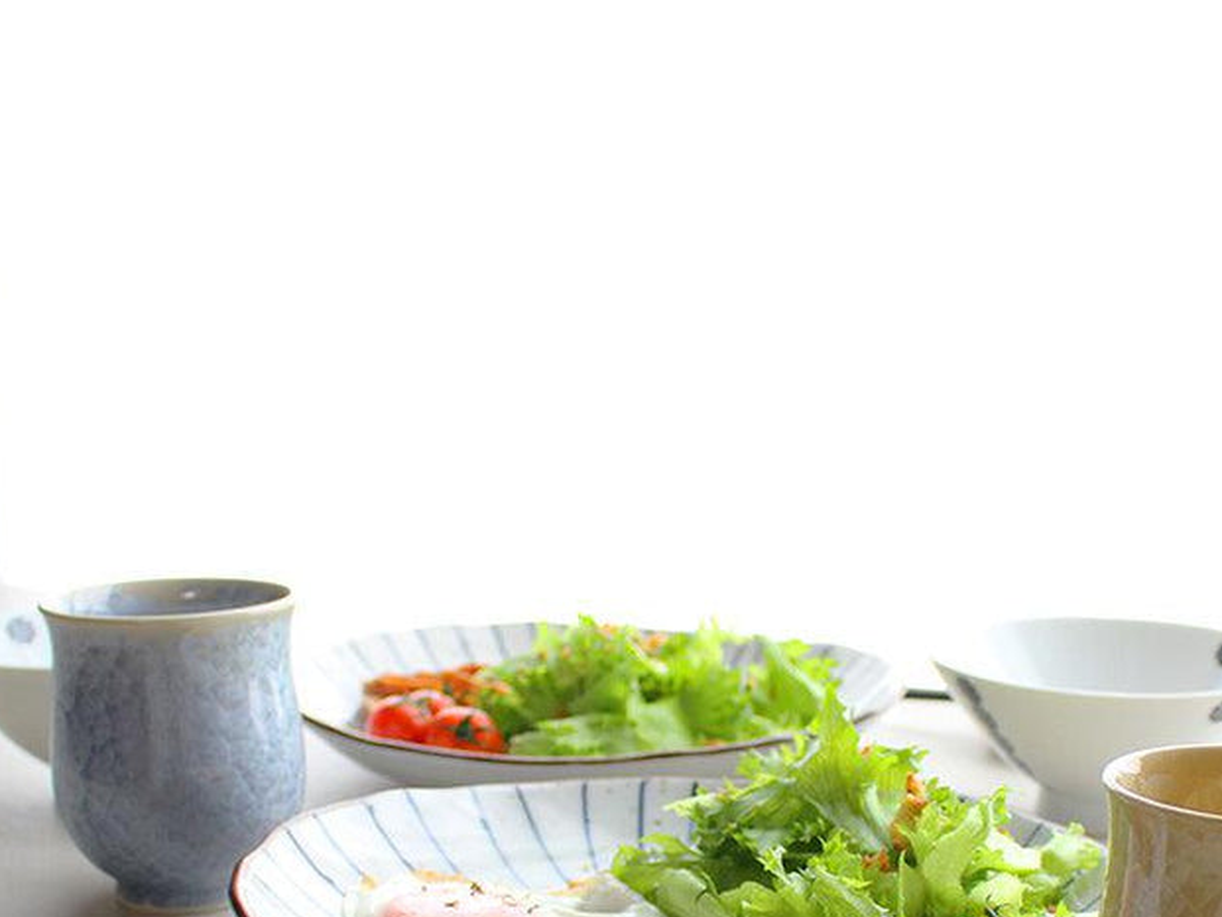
Of the frilly lettuce located at column 856, row 864 and the small white bowl located at column 1104, row 697, the more distant from the viewpoint is the small white bowl.
